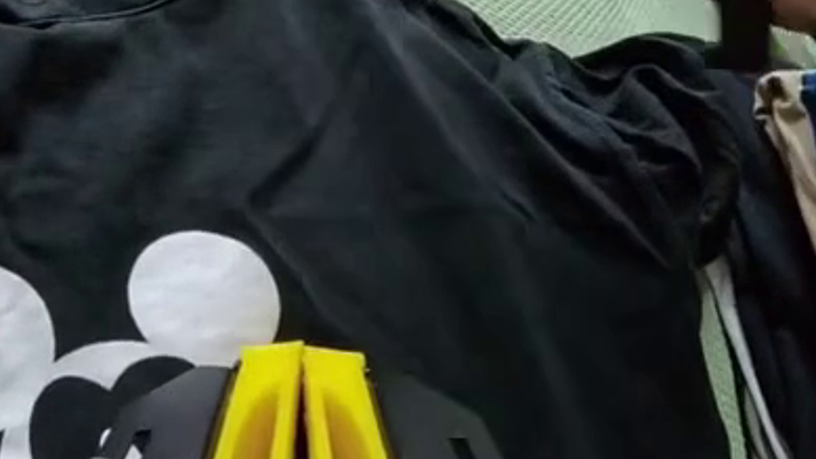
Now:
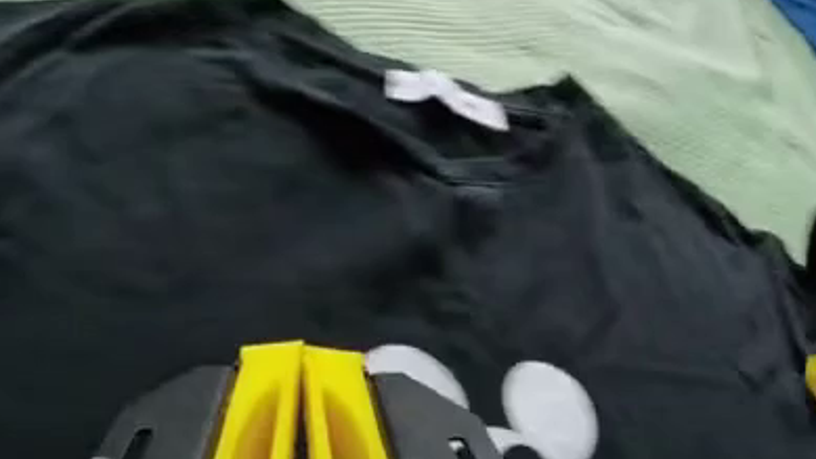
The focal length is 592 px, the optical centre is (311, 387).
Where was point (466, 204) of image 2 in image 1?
[59, 46]
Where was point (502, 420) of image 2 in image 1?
[128, 325]
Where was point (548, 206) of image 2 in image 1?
[203, 26]
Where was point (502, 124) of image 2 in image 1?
out of view
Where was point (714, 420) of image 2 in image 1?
[478, 264]
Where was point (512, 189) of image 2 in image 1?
[143, 15]
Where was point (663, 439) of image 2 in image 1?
[401, 302]
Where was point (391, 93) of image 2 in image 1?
out of view
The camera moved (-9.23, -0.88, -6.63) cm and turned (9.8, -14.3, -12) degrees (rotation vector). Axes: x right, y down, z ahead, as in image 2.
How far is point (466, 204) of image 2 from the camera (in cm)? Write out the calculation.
Same point in image 1: (59, 46)
Lens distortion: too large to triangulate
Depth ≈ 27.6 cm
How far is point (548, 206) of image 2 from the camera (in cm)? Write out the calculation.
Same point in image 1: (203, 26)
Lens distortion: too large to triangulate
Depth ≈ 30.4 cm
